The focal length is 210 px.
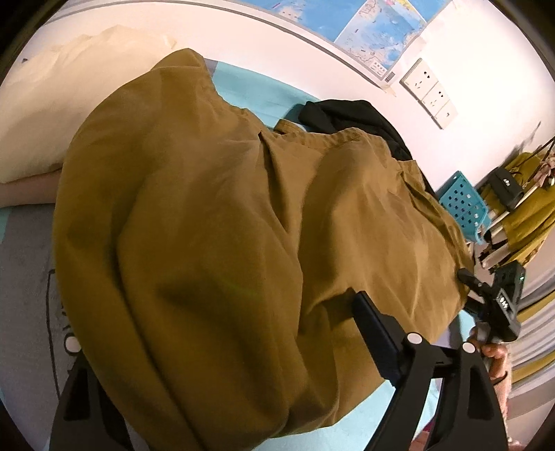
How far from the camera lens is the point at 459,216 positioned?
61.9 centimetres

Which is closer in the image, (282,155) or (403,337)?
(403,337)

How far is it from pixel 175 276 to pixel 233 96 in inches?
12.14

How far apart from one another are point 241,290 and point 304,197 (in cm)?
8.8

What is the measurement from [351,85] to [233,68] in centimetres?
21.7

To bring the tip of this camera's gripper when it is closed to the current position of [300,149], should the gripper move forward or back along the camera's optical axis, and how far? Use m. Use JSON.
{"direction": "forward", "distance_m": 0.047}

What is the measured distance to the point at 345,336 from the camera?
0.316 feet

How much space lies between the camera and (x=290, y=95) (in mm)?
302

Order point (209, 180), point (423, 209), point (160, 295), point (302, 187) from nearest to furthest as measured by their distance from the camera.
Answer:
point (160, 295), point (209, 180), point (302, 187), point (423, 209)

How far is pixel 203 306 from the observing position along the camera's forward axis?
0.220ft

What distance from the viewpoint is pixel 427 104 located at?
34.5 cm

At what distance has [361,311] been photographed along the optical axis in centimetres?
9.4

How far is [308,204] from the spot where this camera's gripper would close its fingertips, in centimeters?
5.8

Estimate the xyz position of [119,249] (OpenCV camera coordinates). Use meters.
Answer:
(-0.058, 0.005, 0.063)

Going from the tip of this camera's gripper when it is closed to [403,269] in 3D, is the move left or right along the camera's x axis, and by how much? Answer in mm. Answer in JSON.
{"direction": "right", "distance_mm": 96}

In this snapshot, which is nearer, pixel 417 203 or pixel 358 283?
pixel 358 283

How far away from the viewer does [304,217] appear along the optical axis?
12.9 centimetres

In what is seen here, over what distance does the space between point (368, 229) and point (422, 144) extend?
53.6cm

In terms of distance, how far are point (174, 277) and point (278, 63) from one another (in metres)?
0.348

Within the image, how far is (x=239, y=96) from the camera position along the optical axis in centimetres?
27.8

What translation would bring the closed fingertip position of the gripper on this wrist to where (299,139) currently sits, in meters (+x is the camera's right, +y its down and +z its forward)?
(0.023, -0.129, 0.065)

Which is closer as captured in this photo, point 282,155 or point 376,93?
point 282,155

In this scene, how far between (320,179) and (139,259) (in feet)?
0.434

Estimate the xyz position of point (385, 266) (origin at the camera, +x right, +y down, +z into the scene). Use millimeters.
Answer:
(76, 22, 133)

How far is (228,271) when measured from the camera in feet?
0.236

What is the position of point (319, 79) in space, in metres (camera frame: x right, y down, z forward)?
(0.077, -0.271, 0.295)

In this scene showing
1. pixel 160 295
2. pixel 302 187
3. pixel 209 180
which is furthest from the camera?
pixel 302 187
